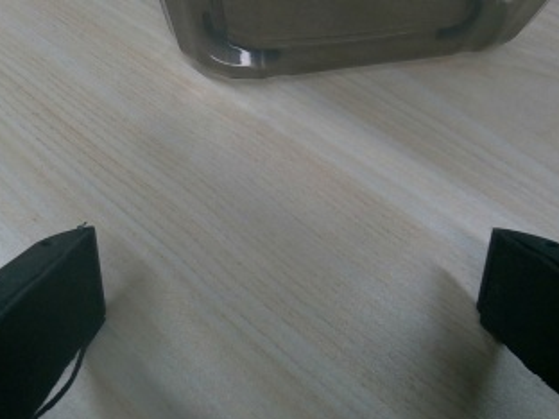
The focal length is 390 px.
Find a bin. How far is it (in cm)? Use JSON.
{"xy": [343, 31], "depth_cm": 14.2}
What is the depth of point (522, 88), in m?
0.131
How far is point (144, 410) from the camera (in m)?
0.088
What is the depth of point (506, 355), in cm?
9.3
